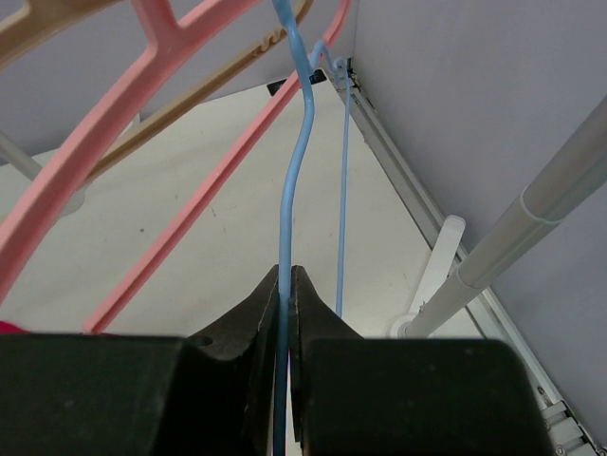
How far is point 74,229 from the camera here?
575 mm

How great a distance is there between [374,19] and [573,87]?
1.224 feet

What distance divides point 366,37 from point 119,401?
72.4 centimetres

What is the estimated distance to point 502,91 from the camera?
0.408 meters

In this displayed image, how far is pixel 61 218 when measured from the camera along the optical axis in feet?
1.911

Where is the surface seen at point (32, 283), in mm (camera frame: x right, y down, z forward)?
(-398, 73, 539)

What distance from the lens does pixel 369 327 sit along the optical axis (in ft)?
1.618

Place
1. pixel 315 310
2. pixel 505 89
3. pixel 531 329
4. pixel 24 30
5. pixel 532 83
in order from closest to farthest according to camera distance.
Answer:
pixel 315 310, pixel 24 30, pixel 532 83, pixel 505 89, pixel 531 329

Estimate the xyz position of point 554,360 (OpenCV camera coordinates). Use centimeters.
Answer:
(32.0, 16.2, 46.9)

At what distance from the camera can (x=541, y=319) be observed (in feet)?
1.548

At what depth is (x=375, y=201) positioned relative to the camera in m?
0.576

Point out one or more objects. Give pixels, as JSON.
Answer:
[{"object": "thin light-blue hanger", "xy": [296, 171]}]

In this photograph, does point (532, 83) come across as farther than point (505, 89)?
No

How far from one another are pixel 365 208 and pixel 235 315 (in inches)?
19.48

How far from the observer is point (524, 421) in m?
0.029

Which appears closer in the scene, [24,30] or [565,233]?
[24,30]

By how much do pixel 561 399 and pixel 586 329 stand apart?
11.7cm

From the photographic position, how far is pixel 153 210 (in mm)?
585
